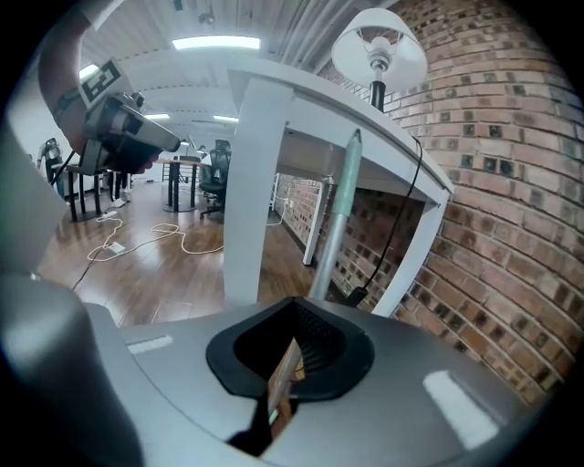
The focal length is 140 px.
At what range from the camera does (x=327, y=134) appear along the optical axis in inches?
5.68

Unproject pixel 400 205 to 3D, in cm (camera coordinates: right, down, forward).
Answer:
(44.7, -9.9, 49.2)

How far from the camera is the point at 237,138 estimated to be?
4.75 inches

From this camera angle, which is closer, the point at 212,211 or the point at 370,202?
the point at 370,202

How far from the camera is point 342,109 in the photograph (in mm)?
136

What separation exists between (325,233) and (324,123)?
922 millimetres

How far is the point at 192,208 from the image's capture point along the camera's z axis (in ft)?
6.553

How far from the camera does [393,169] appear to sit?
0.624 ft

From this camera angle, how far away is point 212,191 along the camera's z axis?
153.0 cm

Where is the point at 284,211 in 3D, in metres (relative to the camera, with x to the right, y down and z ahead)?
(-0.151, -0.287, 2.161)

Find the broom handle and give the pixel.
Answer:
[338, 214]

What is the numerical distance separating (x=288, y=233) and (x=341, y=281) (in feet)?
3.651

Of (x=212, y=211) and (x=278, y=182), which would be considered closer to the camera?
(x=212, y=211)

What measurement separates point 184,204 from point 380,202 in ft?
9.241

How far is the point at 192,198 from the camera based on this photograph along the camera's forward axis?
2.053 meters

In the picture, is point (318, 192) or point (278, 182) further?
point (278, 182)

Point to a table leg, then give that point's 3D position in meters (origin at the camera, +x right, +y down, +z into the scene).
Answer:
(248, 202), at (-0.050, -0.030, 0.148)

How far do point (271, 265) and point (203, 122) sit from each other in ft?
20.361

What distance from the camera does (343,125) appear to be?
144 mm
